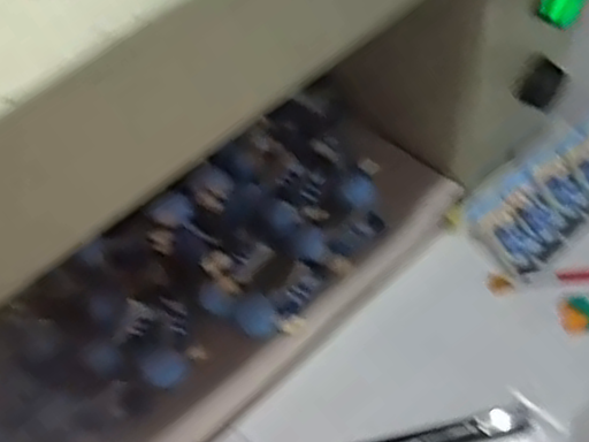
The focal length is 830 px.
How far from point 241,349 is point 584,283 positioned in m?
0.229

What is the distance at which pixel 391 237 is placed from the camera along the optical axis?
0.559 m

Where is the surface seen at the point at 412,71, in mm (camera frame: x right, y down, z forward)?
(79, -98, 565)

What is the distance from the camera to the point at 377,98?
0.592m

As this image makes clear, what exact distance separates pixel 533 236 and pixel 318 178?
15.1 centimetres

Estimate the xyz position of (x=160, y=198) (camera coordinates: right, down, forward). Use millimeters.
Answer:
(-88, -13, 564)

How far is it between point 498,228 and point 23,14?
1.124 feet

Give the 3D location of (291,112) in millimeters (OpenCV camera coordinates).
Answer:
(-1, -76, 609)

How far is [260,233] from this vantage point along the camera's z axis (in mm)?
545

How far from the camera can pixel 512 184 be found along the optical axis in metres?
0.567

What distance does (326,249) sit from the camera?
545mm

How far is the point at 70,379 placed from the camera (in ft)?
1.633

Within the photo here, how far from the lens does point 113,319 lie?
0.519 metres

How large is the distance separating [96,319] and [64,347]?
0.025 meters

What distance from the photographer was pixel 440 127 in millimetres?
573

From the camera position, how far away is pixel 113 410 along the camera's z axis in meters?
0.497
